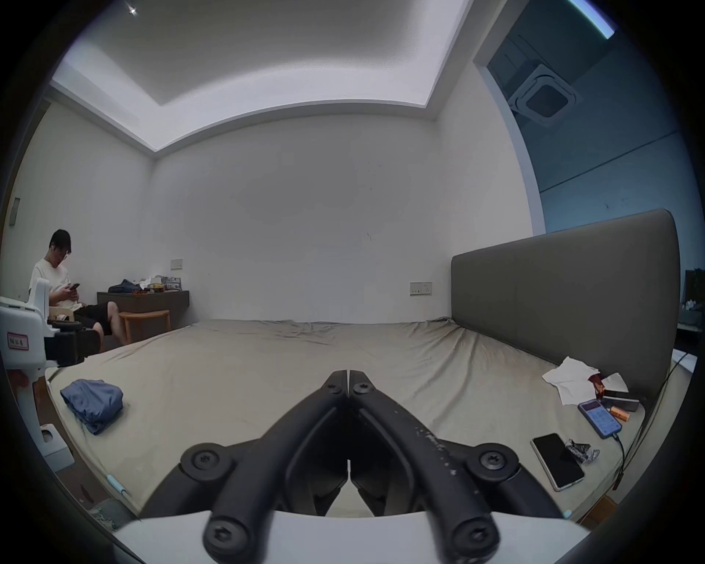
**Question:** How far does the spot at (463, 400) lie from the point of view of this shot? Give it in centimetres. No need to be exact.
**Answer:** Roughly 45 cm.

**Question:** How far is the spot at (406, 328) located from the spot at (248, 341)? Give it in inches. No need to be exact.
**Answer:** Roughly 38 in.

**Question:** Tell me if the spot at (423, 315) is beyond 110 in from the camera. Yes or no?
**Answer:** No.

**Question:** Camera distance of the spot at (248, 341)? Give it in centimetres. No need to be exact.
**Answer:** Roughly 100 cm.

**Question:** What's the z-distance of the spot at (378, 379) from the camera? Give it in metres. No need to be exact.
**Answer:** Roughly 0.63 m.

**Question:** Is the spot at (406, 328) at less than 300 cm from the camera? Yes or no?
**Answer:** Yes.

